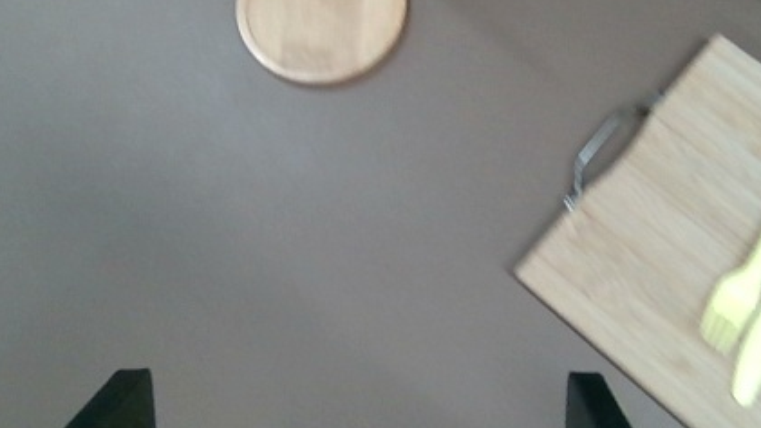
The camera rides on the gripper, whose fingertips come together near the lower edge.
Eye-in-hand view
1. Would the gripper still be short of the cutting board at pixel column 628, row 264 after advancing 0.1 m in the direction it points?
yes
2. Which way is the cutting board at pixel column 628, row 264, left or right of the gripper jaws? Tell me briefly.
The answer is right.
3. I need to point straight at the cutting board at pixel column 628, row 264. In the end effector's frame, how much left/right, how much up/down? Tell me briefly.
Shift 0.165 m to the right and 0.047 m down.
